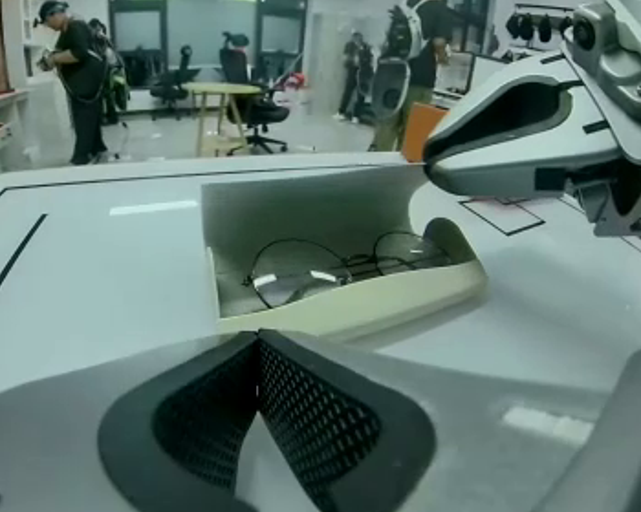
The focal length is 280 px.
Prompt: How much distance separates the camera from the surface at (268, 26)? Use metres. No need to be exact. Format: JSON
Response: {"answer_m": 3.59}

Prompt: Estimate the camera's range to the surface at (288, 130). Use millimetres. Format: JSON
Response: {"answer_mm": 3389}

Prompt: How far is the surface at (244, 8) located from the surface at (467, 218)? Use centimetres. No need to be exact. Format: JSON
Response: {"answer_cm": 509}

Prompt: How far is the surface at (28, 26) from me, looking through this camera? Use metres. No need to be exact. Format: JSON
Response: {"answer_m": 1.32}

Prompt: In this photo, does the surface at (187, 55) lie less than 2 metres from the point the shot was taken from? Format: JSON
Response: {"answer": false}

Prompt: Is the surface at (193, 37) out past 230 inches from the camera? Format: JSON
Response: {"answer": false}

